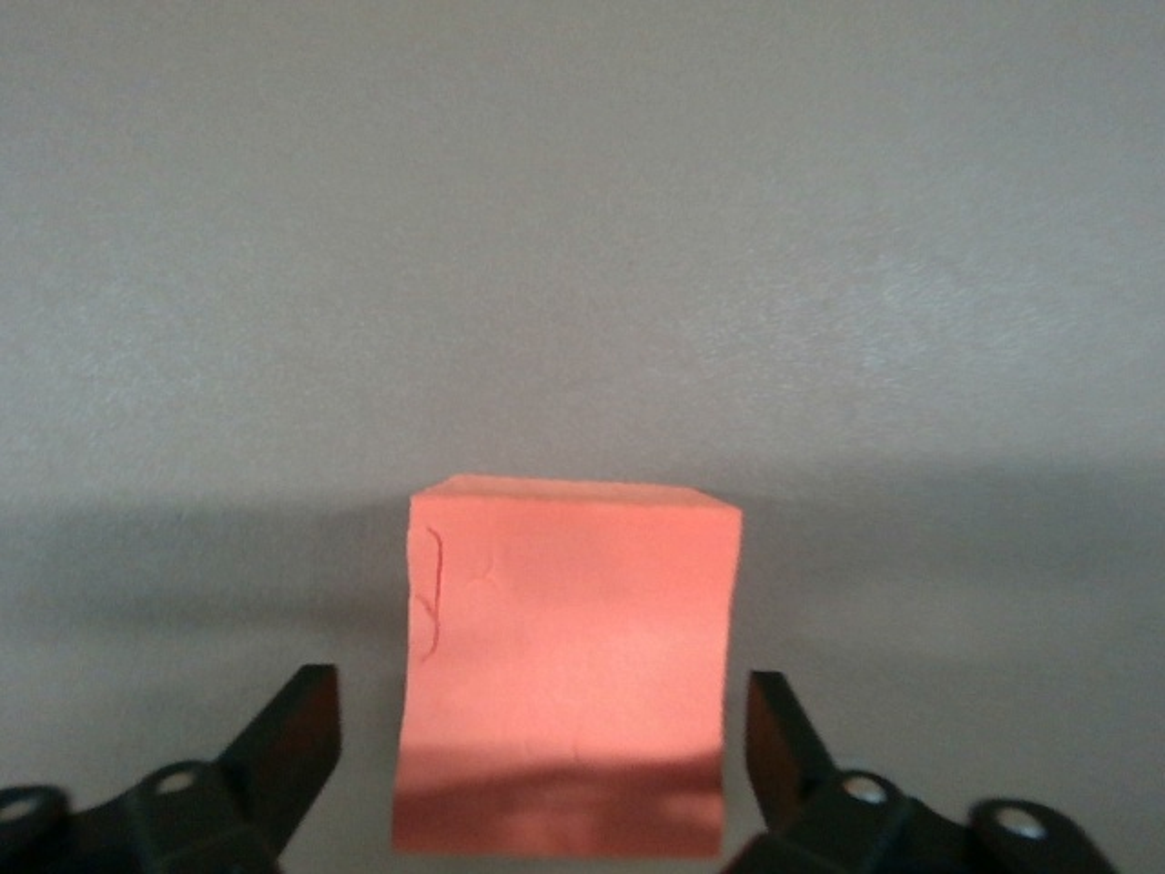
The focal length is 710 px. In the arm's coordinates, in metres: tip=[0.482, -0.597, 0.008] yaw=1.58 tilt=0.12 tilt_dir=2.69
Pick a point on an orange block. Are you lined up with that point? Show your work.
Orange block: pixel (568, 665)
Where the gripper would land: (543, 711)
Gap right in the image ≈ 0.005 m
Gap up in the image ≈ 0.025 m
Image right, in the arm's axes = (cos(yaw), sin(yaw)) = (cos(1.58), sin(1.58)) = (-0.009, 1.000)
Image up, in the arm's axes = (-sin(yaw), cos(yaw)) = (-1.000, -0.009)
Move = gap right * image right + gap up * image up = 0.005 * (-0.009, 1.000) + 0.025 * (-1.000, -0.009) = (-0.025, 0.005) m
Target = tip + move = (0.482, -0.597) + (-0.025, 0.005) = (0.457, -0.592) m
Distance to move = sqrt((-0.025)^2 + 0.005^2) = 0.025 m
Lined up (within 0.02 m)? 0.025 >= 0.02, so no
